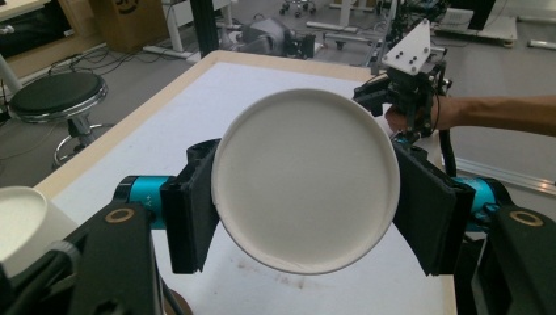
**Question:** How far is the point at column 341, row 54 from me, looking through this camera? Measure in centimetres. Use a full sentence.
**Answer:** As far as I can tell, the point at column 341, row 54 is 234.7 centimeters from the camera.

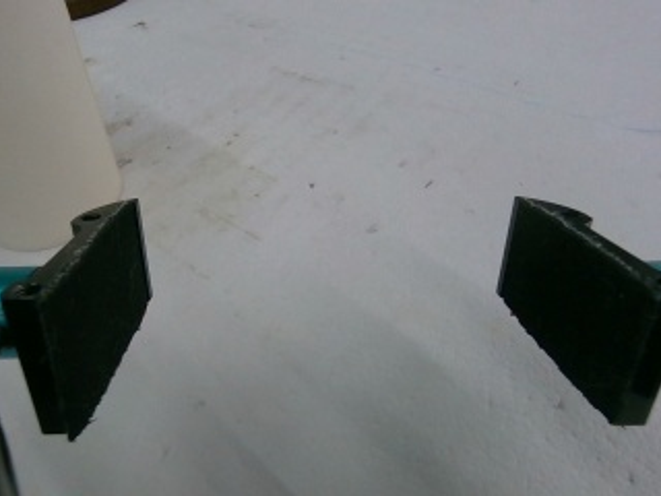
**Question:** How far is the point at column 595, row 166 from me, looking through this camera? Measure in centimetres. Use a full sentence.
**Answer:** As far as I can tell, the point at column 595, row 166 is 17.7 centimeters from the camera.

